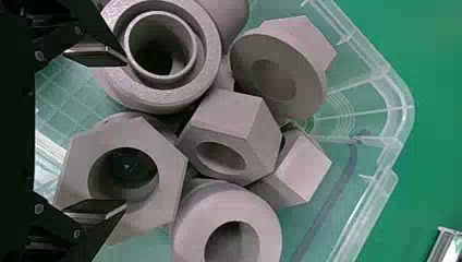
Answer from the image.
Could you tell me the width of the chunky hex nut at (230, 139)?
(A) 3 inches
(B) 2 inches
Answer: (A) 3 inches
